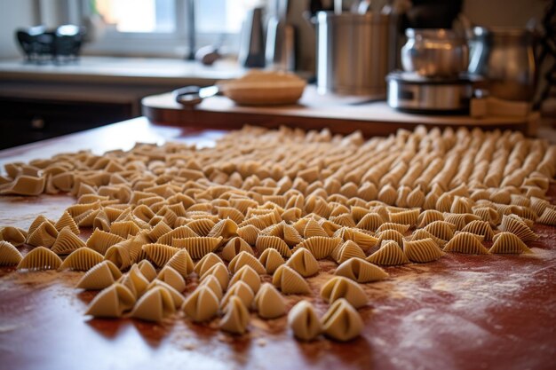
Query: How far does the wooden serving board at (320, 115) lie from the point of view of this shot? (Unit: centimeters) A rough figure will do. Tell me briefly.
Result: It's roughly 179 cm from the lens.
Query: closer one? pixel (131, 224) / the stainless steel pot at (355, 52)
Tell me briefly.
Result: Pixel (131, 224) is nearer.
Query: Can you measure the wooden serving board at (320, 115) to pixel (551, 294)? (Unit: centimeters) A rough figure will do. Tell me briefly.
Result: The distance is about 74 cm.
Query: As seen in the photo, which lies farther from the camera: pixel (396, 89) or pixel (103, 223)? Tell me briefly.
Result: pixel (396, 89)
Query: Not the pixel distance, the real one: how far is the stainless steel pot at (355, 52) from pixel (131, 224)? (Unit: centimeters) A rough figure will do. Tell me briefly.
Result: 97 cm
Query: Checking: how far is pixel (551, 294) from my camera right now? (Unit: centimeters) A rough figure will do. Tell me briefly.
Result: About 112 cm from the camera.
